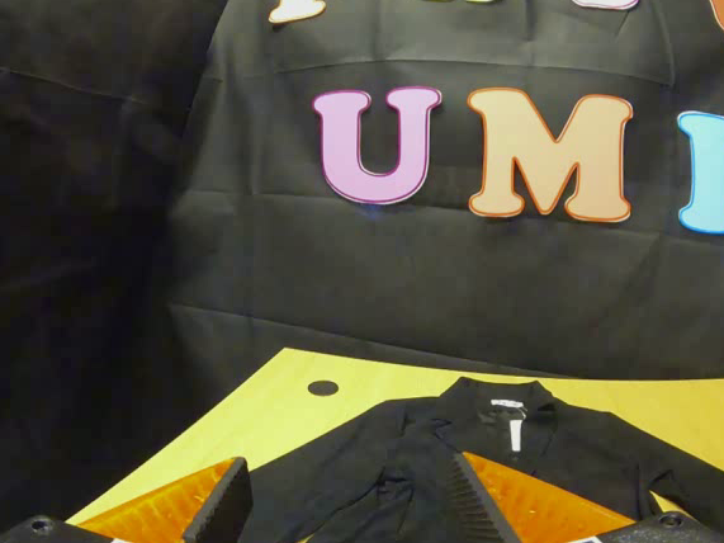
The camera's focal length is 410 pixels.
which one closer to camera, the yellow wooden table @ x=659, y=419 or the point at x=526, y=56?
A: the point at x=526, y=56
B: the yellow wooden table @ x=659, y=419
B

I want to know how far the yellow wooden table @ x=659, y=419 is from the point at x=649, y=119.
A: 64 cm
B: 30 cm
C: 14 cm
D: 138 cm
A

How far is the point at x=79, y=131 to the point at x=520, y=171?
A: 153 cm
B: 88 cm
B

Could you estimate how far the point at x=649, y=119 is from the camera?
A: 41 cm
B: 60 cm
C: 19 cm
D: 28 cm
B

